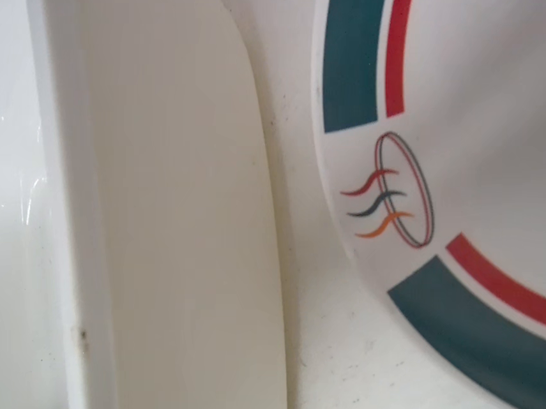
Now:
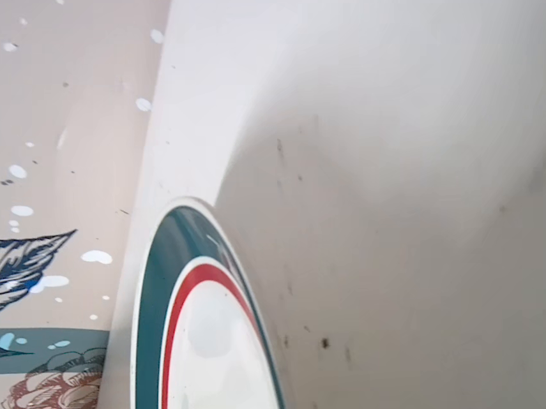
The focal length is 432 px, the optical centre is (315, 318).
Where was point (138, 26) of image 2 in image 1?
out of view
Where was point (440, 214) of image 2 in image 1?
out of view
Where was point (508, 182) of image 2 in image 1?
out of view
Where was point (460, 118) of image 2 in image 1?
out of view
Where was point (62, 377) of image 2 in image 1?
out of view
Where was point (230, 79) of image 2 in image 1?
out of view
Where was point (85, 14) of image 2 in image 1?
out of view
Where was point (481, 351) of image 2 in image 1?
out of view
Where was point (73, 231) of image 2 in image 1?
out of view
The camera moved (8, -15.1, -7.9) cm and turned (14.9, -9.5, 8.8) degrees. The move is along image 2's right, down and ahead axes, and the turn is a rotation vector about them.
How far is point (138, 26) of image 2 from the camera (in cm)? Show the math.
In image 1: out of view, so can't triangulate
Depth ≈ 30.7 cm
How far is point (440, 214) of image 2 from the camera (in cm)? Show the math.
In image 1: out of view, so can't triangulate
Depth ≈ 11.3 cm
